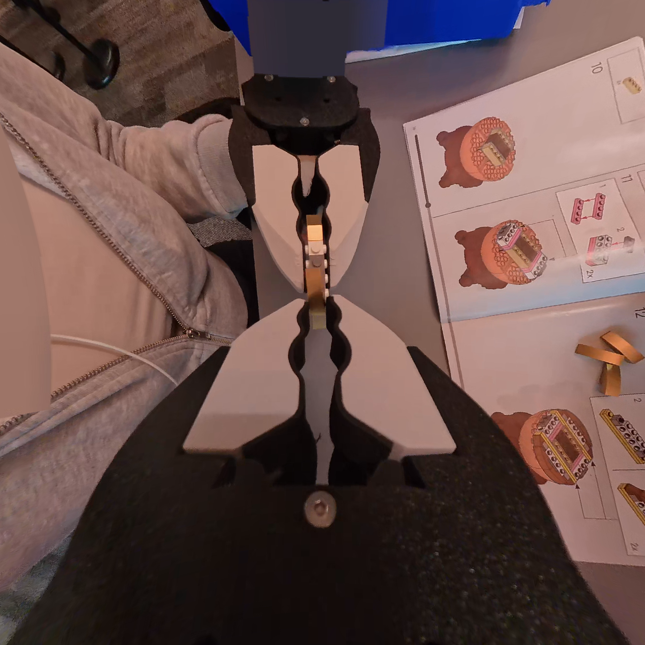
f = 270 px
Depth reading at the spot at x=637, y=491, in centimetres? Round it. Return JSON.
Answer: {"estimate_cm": 20}
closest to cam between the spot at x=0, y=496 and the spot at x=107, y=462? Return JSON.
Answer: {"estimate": "spot at x=0, y=496"}
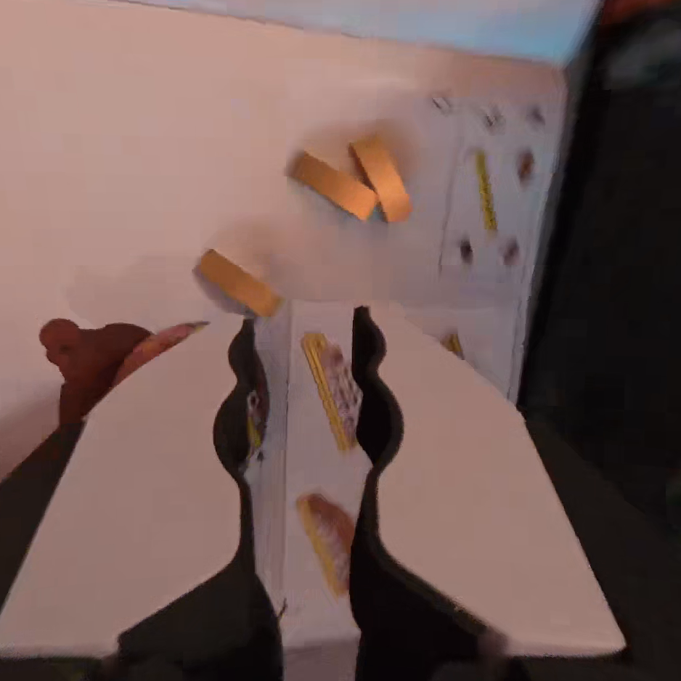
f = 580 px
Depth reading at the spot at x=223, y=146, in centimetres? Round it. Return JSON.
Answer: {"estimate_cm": 16}
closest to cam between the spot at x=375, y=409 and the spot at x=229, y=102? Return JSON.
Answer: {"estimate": "spot at x=375, y=409"}
